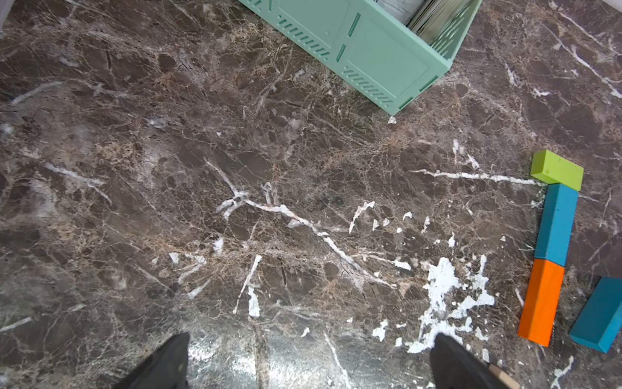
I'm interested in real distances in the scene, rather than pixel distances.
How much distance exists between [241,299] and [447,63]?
10.24 inches

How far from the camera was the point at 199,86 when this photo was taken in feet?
0.834

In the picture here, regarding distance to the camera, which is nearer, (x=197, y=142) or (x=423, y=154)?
(x=197, y=142)

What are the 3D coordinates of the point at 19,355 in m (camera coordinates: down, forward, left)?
(0.123, 0.200, 0.238)

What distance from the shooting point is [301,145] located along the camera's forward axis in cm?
26.7

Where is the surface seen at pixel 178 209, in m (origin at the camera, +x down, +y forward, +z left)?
(0.014, 0.237, 0.124)

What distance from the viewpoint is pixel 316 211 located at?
26.2 cm

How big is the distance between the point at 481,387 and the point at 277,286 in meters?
0.198

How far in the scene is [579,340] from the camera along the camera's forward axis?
11.68 inches

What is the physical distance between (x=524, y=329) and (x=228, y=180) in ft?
1.191

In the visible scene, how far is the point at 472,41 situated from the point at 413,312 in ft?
1.042

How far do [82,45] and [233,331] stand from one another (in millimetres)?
284

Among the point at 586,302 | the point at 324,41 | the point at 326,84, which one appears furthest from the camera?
the point at 586,302

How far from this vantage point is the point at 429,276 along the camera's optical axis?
27.8 centimetres

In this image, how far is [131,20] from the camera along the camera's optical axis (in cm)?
24.9

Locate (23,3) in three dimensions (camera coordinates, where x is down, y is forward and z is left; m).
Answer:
(-0.160, 0.233, 0.257)

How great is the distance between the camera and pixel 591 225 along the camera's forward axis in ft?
1.087

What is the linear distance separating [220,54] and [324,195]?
0.169m

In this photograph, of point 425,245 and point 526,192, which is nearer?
point 425,245

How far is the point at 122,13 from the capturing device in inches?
9.77

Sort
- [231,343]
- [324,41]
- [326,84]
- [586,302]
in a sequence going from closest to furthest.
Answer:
[231,343]
[324,41]
[326,84]
[586,302]

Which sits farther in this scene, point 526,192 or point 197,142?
point 526,192

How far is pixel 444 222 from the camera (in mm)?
290
